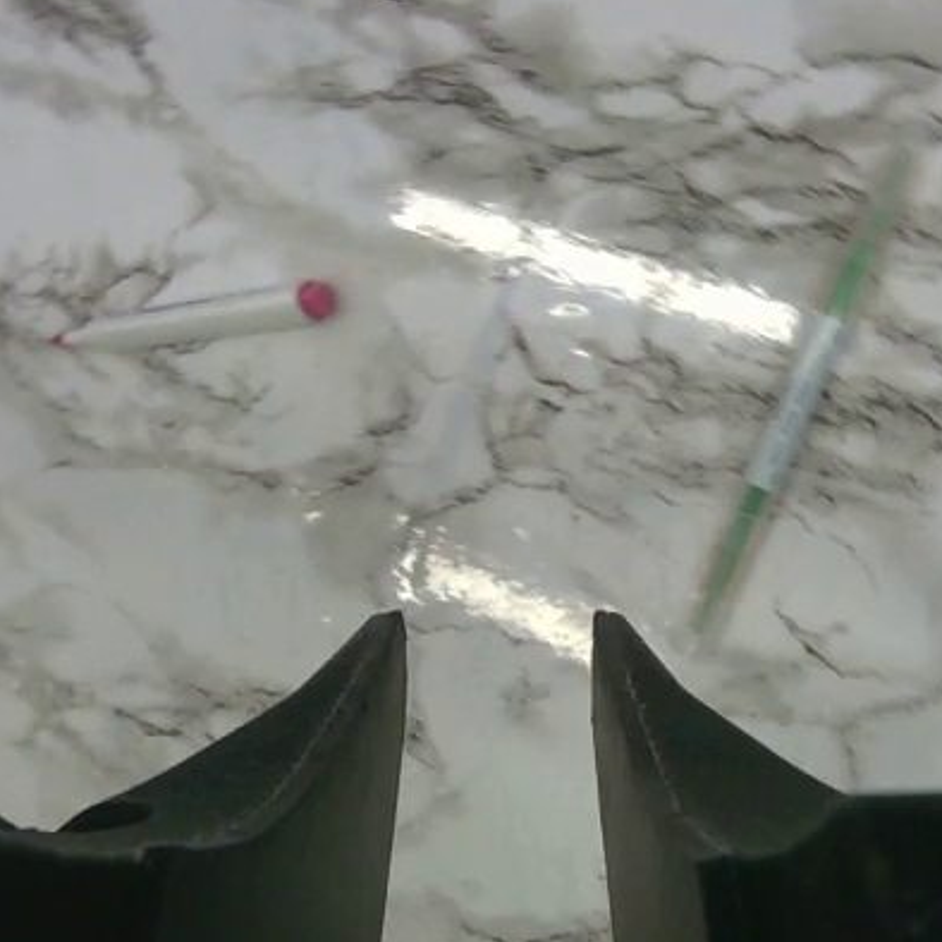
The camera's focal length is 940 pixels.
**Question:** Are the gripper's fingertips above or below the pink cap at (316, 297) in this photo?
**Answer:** Below.

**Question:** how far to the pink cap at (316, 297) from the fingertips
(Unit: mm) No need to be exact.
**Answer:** Around 182 mm.

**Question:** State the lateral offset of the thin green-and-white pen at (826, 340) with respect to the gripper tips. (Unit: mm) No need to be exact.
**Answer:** 85 mm to the right.

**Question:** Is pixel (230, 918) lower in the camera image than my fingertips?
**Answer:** Yes.

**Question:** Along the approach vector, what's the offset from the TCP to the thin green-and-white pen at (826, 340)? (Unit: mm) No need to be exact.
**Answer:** Around 117 mm.

